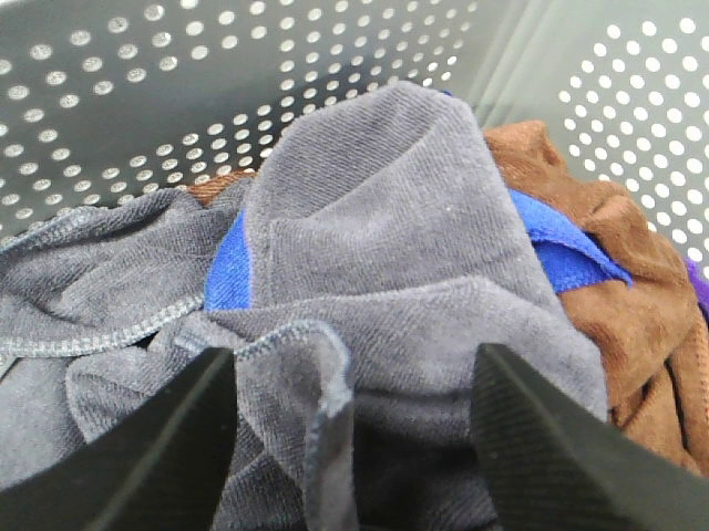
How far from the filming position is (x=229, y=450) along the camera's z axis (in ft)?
0.37

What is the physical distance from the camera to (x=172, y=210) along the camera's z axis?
0.22m

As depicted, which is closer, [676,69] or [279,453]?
[279,453]

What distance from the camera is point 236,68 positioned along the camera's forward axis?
0.19 m

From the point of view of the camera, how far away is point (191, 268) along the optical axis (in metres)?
0.20

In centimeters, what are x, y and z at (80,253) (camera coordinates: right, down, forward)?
(-10.2, 0.5, 20.6)

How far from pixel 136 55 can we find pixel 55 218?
0.242 feet

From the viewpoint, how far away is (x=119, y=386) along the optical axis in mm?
183

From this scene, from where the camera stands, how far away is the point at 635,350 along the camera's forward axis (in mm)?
186

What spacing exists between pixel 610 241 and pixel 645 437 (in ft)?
0.22

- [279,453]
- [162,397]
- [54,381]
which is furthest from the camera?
[54,381]

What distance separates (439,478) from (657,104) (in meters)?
0.18

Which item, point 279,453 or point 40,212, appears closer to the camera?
point 279,453

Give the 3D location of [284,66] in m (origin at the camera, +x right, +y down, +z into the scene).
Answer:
(-0.025, -0.063, 0.198)

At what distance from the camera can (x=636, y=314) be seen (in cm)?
19.2

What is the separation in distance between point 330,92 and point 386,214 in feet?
0.27

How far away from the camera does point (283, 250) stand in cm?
17.5

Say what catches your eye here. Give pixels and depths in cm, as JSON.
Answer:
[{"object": "blue cloth", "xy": [559, 249], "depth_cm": 19.1}, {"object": "brown cloth", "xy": [632, 311], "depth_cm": 19.2}, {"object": "towel", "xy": [377, 254], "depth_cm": 16.6}]
